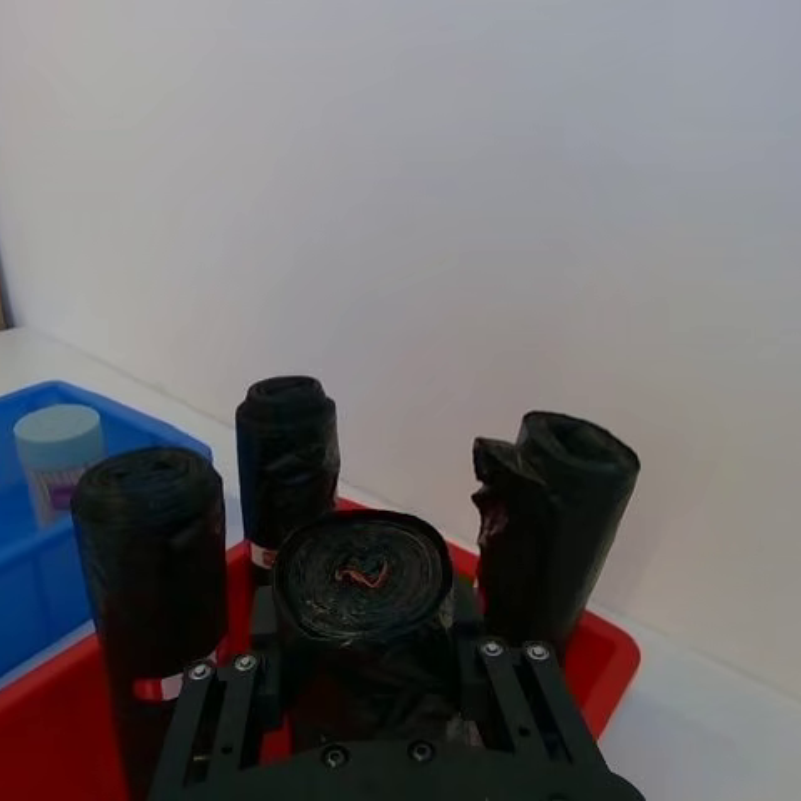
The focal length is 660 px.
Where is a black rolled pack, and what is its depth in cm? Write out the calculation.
Pixel: (362, 618)
Endpoints: (281, 634), (449, 620)
Size in the image = sqrt((449 - 281)^2 + (634 - 620)^2) = 169 px
Actual size ≈ 3.6 cm
Distance = focal length * actual size / size in the image = 660 * 3.6 / 169 = 14.1 cm
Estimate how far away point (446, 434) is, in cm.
43.3
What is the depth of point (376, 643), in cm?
13.4
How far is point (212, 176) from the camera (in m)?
0.501
